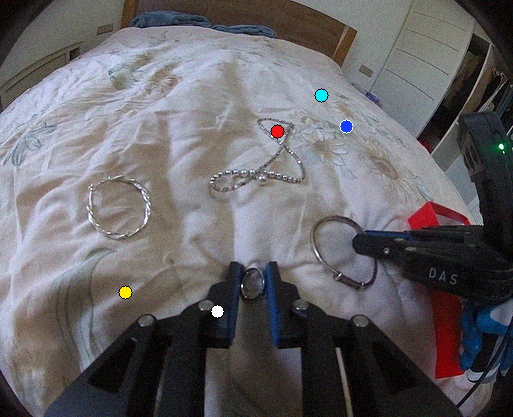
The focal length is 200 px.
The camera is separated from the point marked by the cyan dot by 0.36 metres.
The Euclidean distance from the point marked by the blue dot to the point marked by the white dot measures 0.33 metres.
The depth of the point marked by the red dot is 0.20 metres.
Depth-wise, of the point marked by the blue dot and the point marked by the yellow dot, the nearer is the point marked by the yellow dot.
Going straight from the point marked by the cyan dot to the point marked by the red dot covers 0.27 metres.
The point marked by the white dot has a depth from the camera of 0.08 metres.
